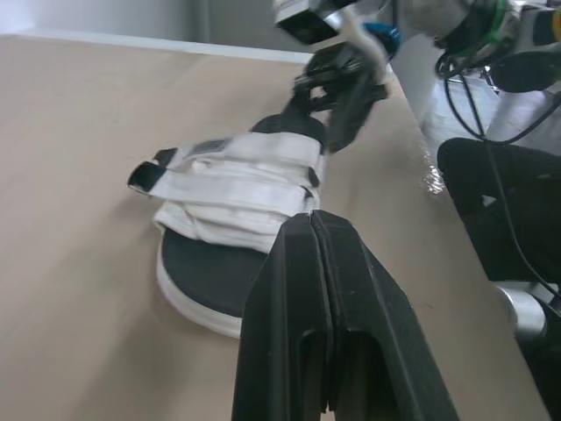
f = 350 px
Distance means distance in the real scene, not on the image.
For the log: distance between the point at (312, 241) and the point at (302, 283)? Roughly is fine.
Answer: 12 millimetres.
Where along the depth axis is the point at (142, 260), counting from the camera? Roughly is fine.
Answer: 249 millimetres.
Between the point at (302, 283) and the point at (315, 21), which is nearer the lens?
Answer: The point at (302, 283).
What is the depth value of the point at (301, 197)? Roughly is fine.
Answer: 221 millimetres.
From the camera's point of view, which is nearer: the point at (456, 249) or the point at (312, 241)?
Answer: The point at (312, 241).
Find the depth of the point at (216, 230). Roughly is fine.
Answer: 210 millimetres.
